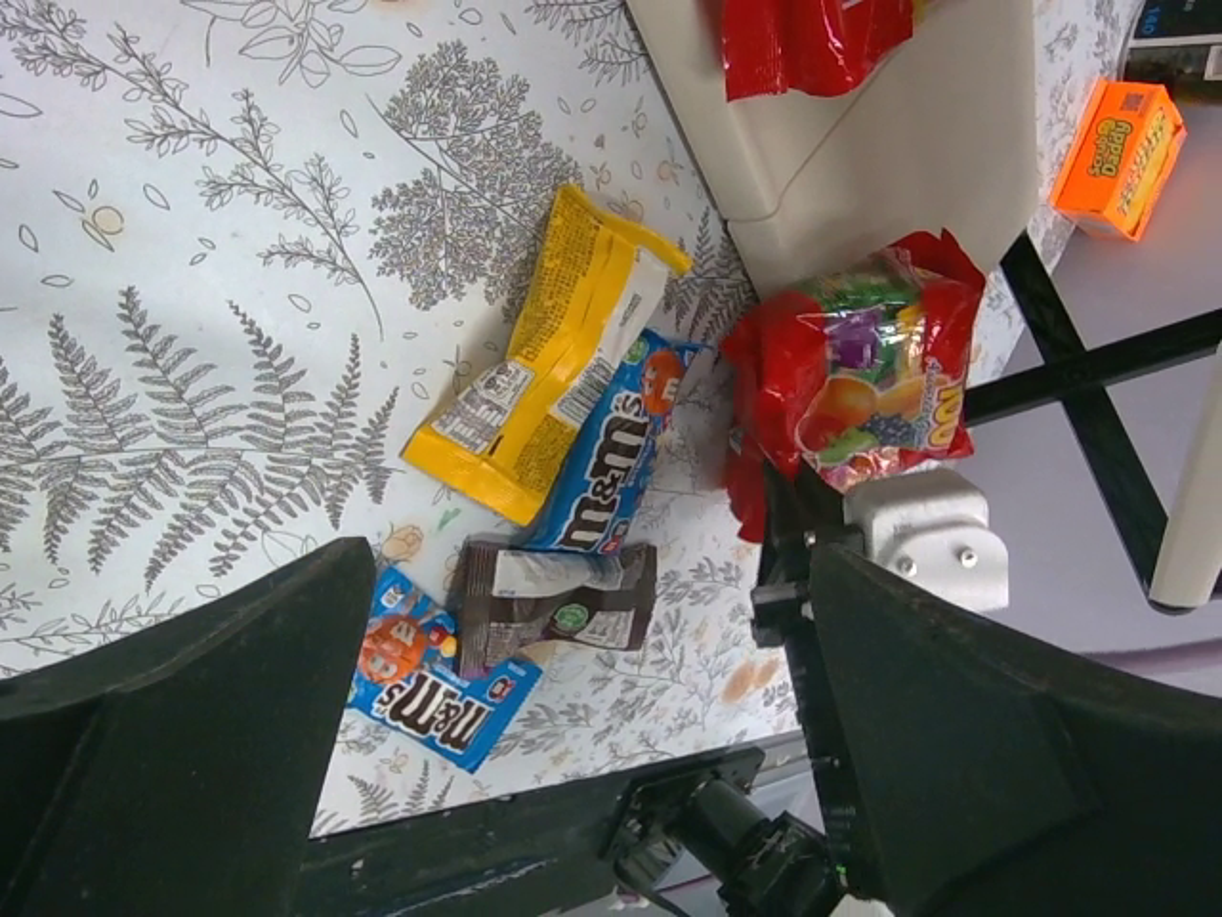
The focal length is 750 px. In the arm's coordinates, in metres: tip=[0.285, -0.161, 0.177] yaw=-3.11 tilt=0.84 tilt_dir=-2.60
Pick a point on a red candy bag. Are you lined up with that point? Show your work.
Red candy bag: at (850, 362)
Going straight down, the gripper lands at: (266, 354)
Error right in the image: about 0.254 m
Error up in the image: about -0.048 m
Image right, in the arm's axes = (cos(yaw), sin(yaw)) = (cos(-3.11), sin(-3.11)) = (-1.000, -0.032)
Image up, in the arm's axes = (-sin(yaw), cos(yaw)) = (0.032, -1.000)
Move = error right * image right + error up * image up = 0.254 * (-1.000, -0.032) + (-0.048) * (0.032, -1.000) = (-0.256, 0.040) m
Target = tip + move = (0.285, -0.161) + (-0.256, 0.040) = (0.029, -0.121) m
Distance to move = sqrt((-0.256)^2 + 0.040^2) = 0.259 m
Lined up (within 0.02 m)? 0.259 >= 0.02, so no
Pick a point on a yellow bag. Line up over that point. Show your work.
Yellow bag: at (499, 444)
Going straight down, the gripper lands at: (266, 354)
Error right in the image: about 0.077 m
Error up in the image: about -0.053 m
Image right, in the arm's axes = (cos(yaw), sin(yaw)) = (cos(-3.11), sin(-3.11)) = (-1.000, -0.032)
Image up, in the arm's axes = (-sin(yaw), cos(yaw)) = (0.032, -1.000)
Move = error right * image right + error up * image up = 0.077 * (-1.000, -0.032) + (-0.053) * (0.032, -1.000) = (-0.079, 0.051) m
Target = tip + move = (0.285, -0.161) + (-0.079, 0.051) = (0.206, -0.110) m
Distance to move = sqrt((-0.079)^2 + 0.051^2) = 0.094 m
Lined up already (within 0.02 m)? 0.094 >= 0.02, so no
